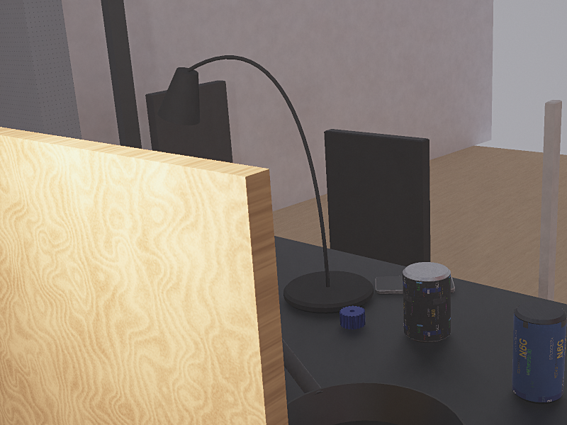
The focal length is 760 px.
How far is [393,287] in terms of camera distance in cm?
138.0

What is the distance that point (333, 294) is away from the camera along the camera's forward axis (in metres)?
1.35

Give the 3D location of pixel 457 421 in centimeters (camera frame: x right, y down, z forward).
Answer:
(20.7, 24.9, 90.3)

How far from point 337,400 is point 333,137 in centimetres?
164.2

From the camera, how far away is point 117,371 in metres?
0.58

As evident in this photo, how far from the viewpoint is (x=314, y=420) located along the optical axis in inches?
38.27

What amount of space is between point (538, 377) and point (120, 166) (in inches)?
27.35

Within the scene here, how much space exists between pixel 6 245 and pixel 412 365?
0.66 m

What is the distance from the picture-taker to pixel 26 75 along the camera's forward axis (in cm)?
189.9

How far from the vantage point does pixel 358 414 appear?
3.237ft

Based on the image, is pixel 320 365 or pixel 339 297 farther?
pixel 339 297

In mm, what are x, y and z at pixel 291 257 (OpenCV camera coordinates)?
(17, 94, 1589)

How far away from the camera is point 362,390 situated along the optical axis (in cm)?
99.3

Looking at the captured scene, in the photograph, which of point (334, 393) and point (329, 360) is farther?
point (329, 360)

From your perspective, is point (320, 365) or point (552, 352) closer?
point (552, 352)

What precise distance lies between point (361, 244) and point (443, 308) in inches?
56.07

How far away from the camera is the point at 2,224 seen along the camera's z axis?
25.69 inches

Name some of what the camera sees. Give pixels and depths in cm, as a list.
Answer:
- gear (352, 317): 124.2 cm
- can (427, 302): 116.1 cm
